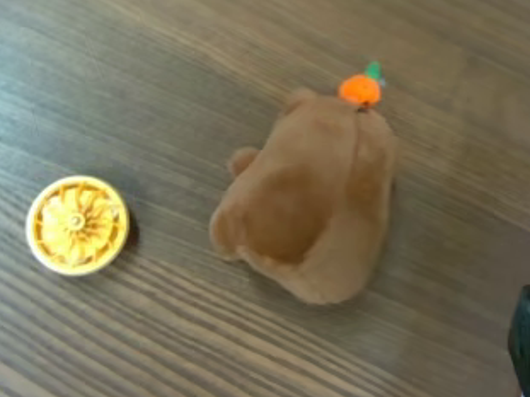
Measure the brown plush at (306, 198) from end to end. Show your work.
True span ≈ 9.9 cm
Edge pixels: (279, 282), (340, 99)
Apparent span = √((340 - 279)² + (282 - 99)²) = 193 px
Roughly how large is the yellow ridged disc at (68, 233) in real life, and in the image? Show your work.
True span ≈ 5.0 cm
Edge pixels: (41, 261), (114, 189)
Apparent span = √((114 - 41)² + (261 - 189)²) = 103 px
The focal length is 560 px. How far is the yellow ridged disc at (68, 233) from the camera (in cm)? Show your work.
Distance from the camera = focal length · true span / apparent span = 560 · 5.0 / 103 = 27.2 cm
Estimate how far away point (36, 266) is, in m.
0.298
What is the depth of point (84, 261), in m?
0.282
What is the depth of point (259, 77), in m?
0.357
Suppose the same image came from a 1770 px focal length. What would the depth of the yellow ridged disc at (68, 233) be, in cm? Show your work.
Distance from the camera = focal length · true span / apparent span = 1770 · 5.0 / 103 = 85.9 cm
